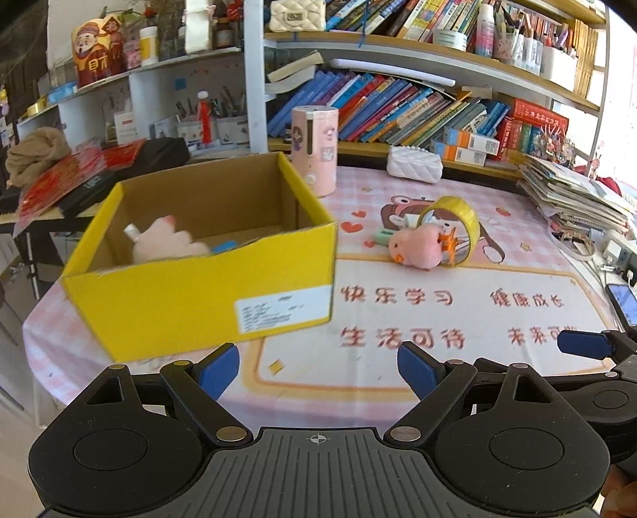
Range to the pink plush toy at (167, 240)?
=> approx. 296mm
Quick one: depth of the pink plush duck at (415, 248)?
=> approx. 348mm
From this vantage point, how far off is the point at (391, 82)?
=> approx. 604mm
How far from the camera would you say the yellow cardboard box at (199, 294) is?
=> approx. 227mm
